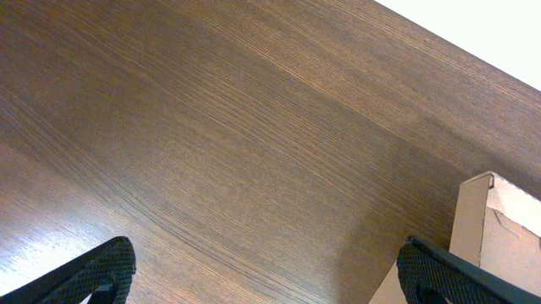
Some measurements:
Tell me the gap between the fingertips and the box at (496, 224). (Unit: centimeters) Answer in a sentence.
The gap between the jaw tips and the box is about 35.1 cm.
